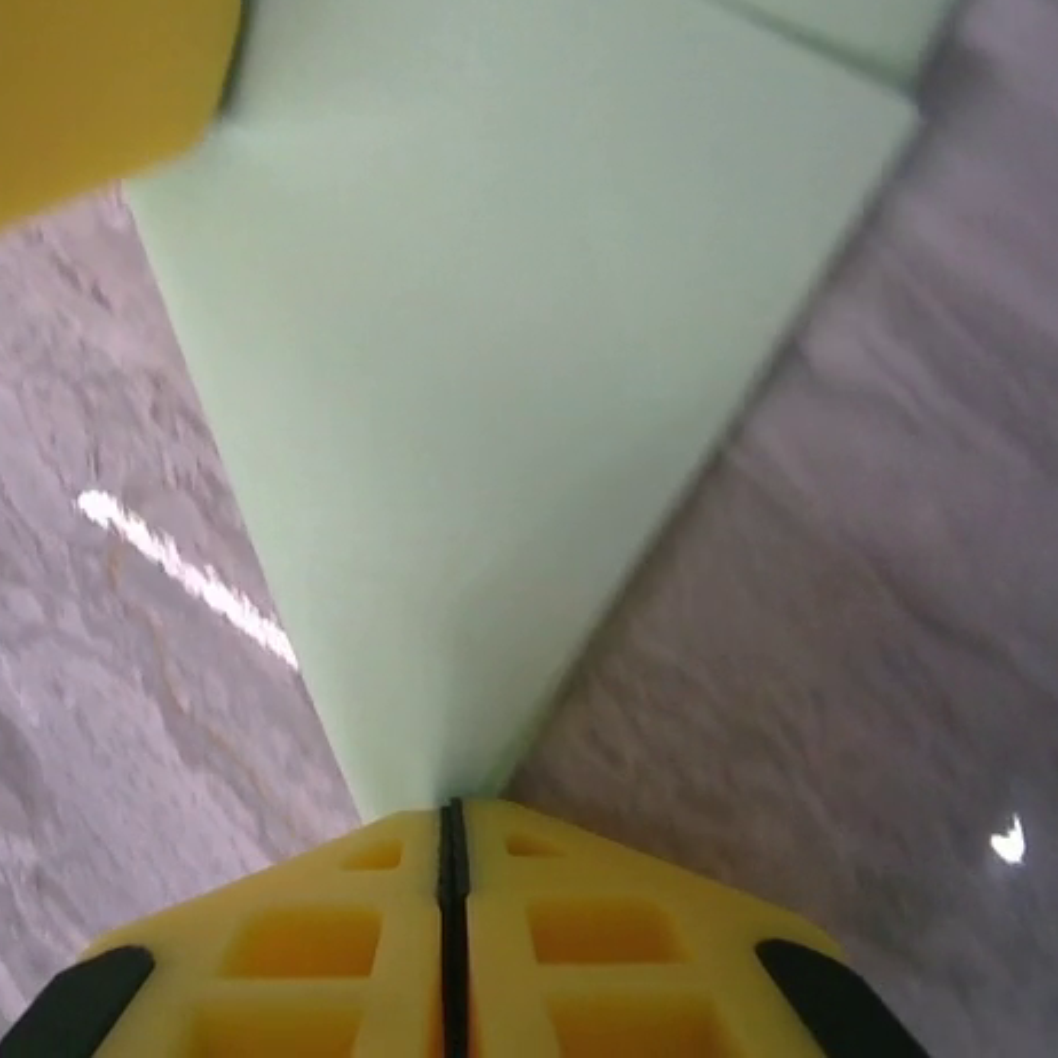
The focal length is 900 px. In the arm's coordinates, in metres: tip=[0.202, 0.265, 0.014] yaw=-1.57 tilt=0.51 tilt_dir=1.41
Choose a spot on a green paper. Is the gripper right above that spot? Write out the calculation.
Green paper: pixel (495, 239)
Spot straight below the gripper: (472, 824)
Offset right in the image ≈ 0.004 m
Offset up in the image ≈ 0.061 m
Image right, in the arm's axes = (cos(yaw), sin(yaw)) = (cos(-1.57), sin(-1.57)) = (0.001, -1.000)
Image up, in the arm's axes = (-sin(yaw), cos(yaw)) = (1.000, 0.001)
Move = offset right × image right + offset up × image up = 0.004 × (0.001, -1.000) + 0.061 × (1.000, 0.001) = (0.061, -0.004) m
New position = tip + move = (0.202, 0.265) + (0.061, -0.004) = (0.263, 0.261) m
Distance to move = √(0.061² + (-0.004)²) = 0.061 m
Lined up (within 0.02 m)? 0.061 ≥ 0.02, so no
